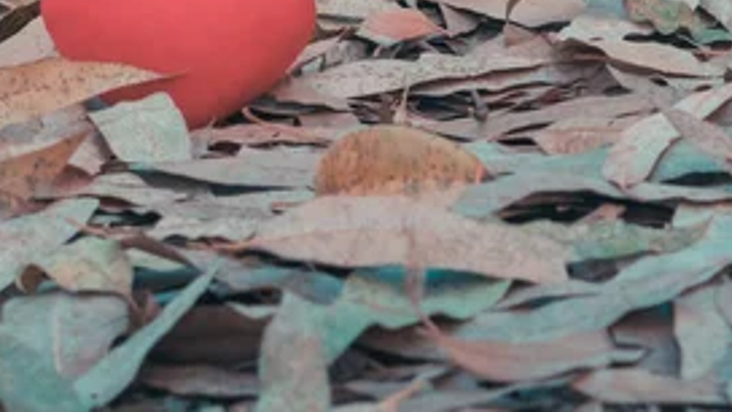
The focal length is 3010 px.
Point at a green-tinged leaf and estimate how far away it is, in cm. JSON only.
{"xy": [633, 286], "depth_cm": 77.3}
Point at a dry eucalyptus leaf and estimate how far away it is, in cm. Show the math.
Pixel: (394, 162)
Opposite edges: (316, 170), (480, 162)
Apparent span = √((480 - 316)² + (170 - 162)²) = 164 px
Actual span ≈ 4.5 cm
Distance from the camera = focal length · actual span / apparent span = 3010 · 4.5 / 164 = 82.6 cm
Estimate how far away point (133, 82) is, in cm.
85.5
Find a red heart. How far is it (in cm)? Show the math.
Pixel: (184, 20)
Opposite edges: (41, 1), (313, 33)
Apparent span = √((313 - 41)² + (33 - 1)²) = 274 px
Actual span ≈ 7.9 cm
Distance from the camera = focal length · actual span / apparent span = 3010 · 7.9 / 274 = 86.8 cm
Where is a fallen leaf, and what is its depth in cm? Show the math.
Pixel: (407, 241)
Opposite edges: (265, 224), (566, 257)
Apparent span = √((566 - 265)² + (257 - 224)²) = 303 px
Actual span ≈ 7.9 cm
Distance from the camera = focal length · actual span / apparent span = 3010 · 7.9 / 303 = 78.5 cm
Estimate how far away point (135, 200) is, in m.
0.823
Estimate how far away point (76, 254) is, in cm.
79.1
